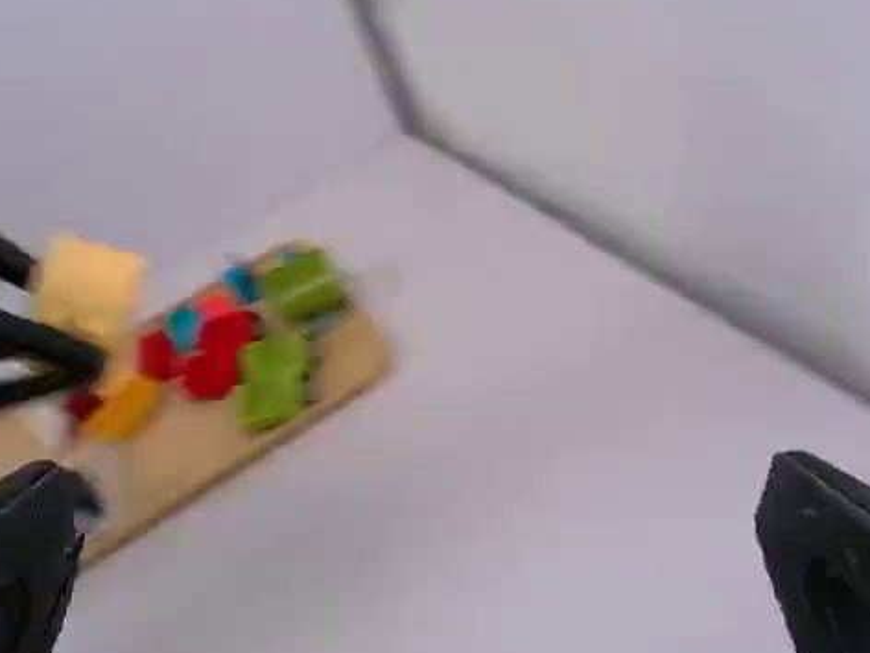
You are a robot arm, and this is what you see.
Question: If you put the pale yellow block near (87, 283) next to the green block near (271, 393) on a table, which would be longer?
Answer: green block

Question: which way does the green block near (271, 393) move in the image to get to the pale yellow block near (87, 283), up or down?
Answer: up

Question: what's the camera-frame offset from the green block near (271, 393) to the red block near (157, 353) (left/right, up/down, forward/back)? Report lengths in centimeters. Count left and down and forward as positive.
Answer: [13.2, -1.2, 11.7]

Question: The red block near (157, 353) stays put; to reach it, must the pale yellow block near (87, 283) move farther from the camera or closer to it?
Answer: farther

